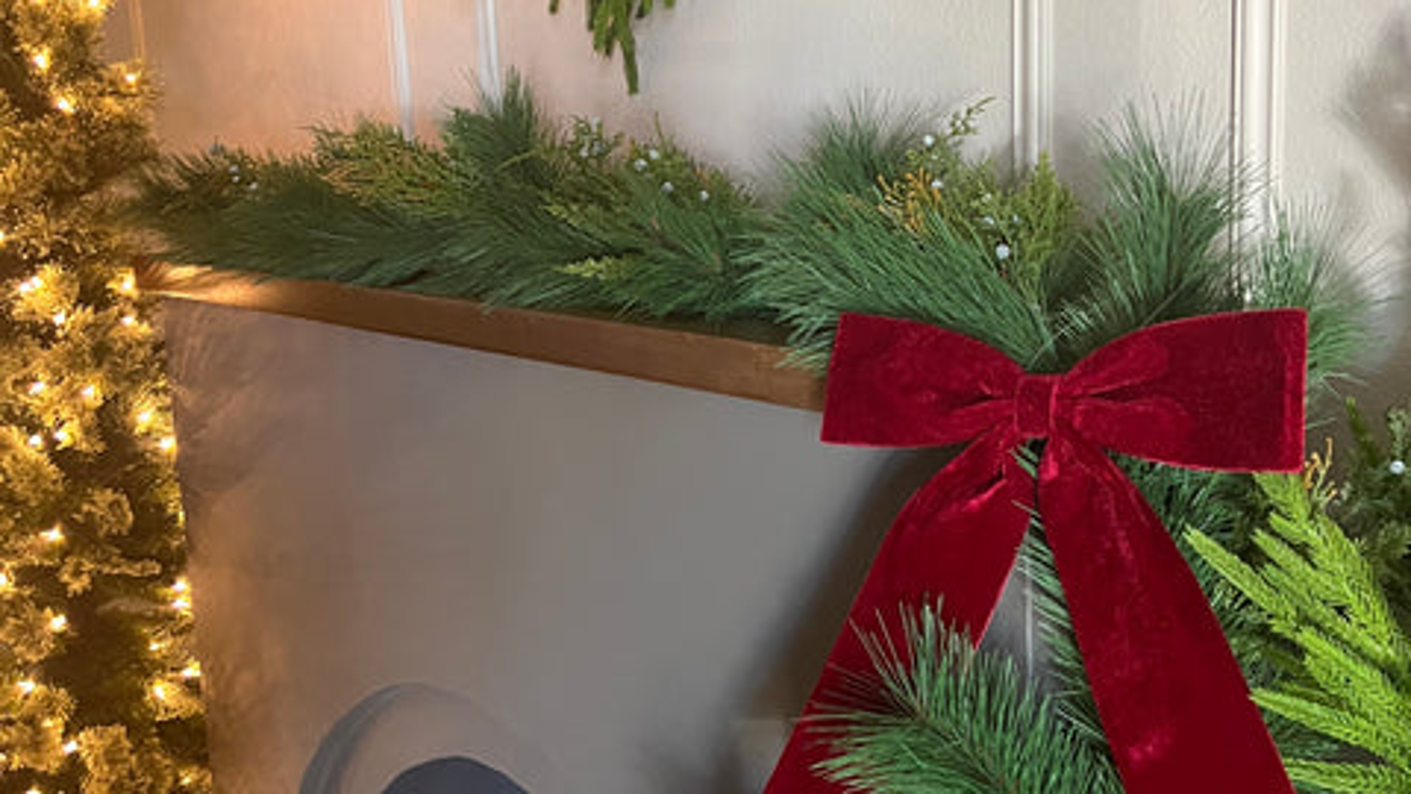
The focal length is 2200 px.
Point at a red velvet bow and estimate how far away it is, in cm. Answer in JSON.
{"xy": [1118, 633], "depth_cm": 121.1}
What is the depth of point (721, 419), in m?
1.510
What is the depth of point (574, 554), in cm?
168.1
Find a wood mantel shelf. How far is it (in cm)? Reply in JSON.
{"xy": [518, 330], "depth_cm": 165.3}
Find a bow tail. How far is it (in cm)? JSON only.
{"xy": [1203, 774], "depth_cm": 115.2}
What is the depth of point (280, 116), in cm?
242.1
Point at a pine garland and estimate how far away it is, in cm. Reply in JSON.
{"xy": [759, 227], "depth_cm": 149.6}
